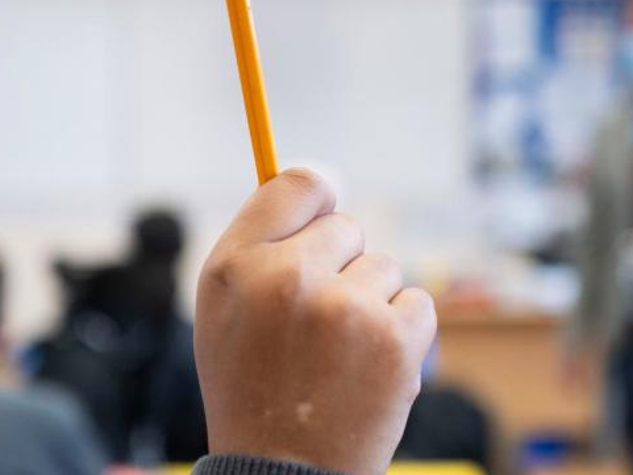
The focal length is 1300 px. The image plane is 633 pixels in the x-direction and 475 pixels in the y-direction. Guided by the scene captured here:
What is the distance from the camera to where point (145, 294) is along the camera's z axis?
2887mm

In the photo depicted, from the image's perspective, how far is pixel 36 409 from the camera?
69.2 inches

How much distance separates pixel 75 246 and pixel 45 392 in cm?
501

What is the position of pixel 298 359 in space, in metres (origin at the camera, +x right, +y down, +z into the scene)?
(-0.01, 0.05, 0.50)

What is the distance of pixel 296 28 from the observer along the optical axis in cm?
699

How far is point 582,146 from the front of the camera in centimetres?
707

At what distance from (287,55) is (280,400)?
656 centimetres

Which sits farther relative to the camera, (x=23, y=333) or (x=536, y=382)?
(x=23, y=333)

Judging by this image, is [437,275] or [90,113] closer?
[437,275]

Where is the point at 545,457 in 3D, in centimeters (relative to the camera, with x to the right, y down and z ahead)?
(90, 86, 510)

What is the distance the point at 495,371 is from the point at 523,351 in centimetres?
12

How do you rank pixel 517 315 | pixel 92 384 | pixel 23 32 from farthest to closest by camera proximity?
pixel 23 32 > pixel 517 315 > pixel 92 384

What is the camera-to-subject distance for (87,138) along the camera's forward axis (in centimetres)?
706

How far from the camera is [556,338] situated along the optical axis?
15.7ft

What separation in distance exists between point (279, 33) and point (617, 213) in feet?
13.8

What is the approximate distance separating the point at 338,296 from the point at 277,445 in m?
0.06

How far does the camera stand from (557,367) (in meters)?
4.81

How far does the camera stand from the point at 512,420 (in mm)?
4889

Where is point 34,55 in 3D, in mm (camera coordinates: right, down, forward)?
(-1517, -976, 6993)

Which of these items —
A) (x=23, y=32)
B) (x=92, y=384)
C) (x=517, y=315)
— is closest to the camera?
(x=92, y=384)

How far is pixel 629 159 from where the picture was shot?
118 inches

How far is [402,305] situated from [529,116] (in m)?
6.65

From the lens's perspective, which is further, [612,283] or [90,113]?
[90,113]
